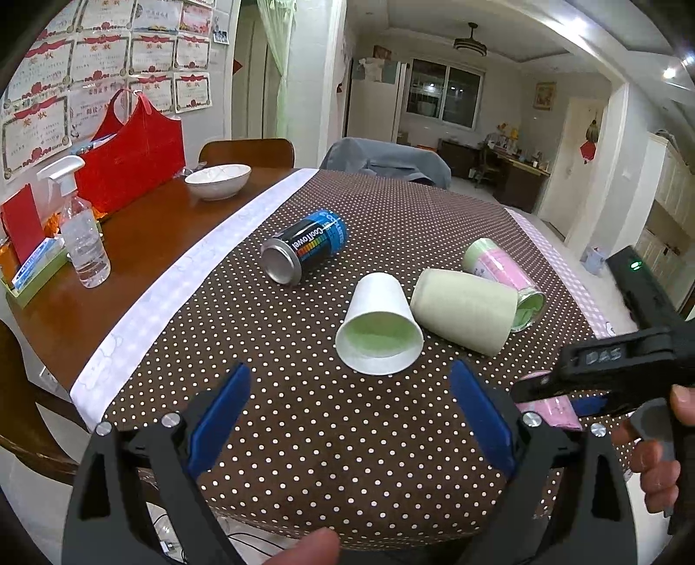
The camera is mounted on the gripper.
1. If this photo were placed immediately to the left of another photo, would the white paper cup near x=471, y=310 be closer to the join than to this photo's outer edge?
Yes
2. Is the claim 'the white paper cup is not on the left side of the photo' correct?
Yes
